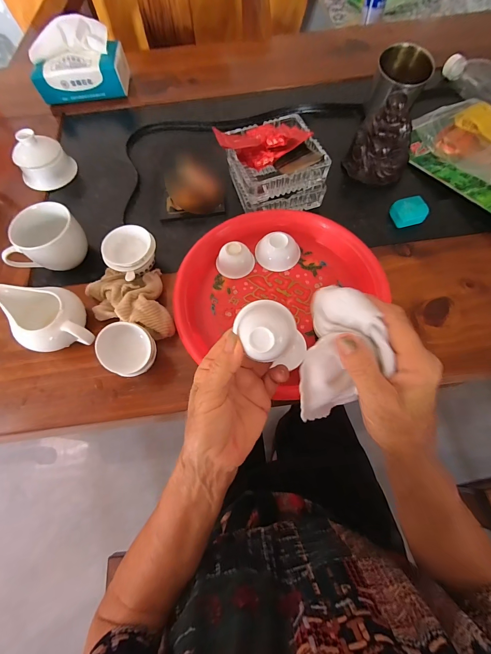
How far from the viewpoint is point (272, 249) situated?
39.8 centimetres

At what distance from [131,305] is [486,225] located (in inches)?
19.53

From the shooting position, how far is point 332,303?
8.98 inches

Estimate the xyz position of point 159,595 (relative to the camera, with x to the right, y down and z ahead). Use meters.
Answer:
(-0.075, 0.234, 0.258)

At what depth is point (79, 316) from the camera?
363 mm

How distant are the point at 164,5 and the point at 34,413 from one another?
1.38 m

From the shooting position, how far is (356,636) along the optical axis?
0.19m

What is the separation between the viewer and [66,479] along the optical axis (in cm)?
97.3

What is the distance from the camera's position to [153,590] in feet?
0.84

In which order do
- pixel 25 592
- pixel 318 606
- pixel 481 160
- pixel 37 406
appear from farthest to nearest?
pixel 25 592
pixel 481 160
pixel 37 406
pixel 318 606

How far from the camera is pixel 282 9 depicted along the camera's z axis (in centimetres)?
122.9

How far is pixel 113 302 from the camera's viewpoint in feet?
1.18

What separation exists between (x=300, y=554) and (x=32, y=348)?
367mm

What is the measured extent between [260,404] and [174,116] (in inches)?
22.89

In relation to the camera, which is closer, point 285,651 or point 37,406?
point 285,651

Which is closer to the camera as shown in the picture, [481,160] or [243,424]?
[243,424]

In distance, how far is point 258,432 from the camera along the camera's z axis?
10.43 inches

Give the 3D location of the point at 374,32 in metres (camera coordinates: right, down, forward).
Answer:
(0.280, -0.643, 0.646)

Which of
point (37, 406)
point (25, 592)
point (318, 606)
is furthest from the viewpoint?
point (25, 592)

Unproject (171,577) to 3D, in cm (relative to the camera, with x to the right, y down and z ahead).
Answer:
(-6.5, 22.0, 26.1)

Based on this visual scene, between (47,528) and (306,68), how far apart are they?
1.40m

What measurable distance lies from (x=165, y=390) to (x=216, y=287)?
146 mm

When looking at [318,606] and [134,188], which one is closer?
[318,606]
